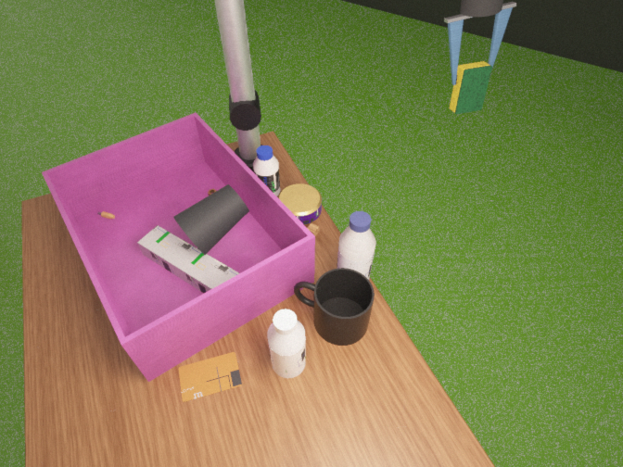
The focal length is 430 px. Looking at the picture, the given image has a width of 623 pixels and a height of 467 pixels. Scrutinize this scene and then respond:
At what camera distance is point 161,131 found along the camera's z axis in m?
0.82

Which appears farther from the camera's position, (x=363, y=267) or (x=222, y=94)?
(x=222, y=94)

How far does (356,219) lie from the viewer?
24.10 inches

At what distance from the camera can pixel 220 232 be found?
2.267 feet

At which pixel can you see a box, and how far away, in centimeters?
(184, 259), 71.3 centimeters

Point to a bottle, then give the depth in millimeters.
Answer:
(286, 344), 554 millimeters

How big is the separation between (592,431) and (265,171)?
1.25m

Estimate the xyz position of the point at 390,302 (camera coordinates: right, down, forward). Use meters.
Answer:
(0.285, 0.251, 1.578)

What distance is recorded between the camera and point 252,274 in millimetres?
606

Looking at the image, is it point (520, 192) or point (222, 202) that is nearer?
point (222, 202)

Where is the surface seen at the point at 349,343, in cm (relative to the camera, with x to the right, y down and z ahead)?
(5.6, 16.6, 65.5)

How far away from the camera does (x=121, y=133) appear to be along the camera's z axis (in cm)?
223.1

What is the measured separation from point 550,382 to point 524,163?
42.42 inches

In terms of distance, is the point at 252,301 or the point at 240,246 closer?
the point at 252,301

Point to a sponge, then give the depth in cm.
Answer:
[470,87], 84.5 cm

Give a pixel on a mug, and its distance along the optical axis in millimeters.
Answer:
(341, 301), 705 millimeters

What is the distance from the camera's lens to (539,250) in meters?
1.74

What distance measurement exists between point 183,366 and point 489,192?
168.5 centimetres

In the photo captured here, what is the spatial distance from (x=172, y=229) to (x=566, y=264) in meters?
1.53

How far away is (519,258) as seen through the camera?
1.71 m

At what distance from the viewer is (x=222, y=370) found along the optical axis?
63.1cm
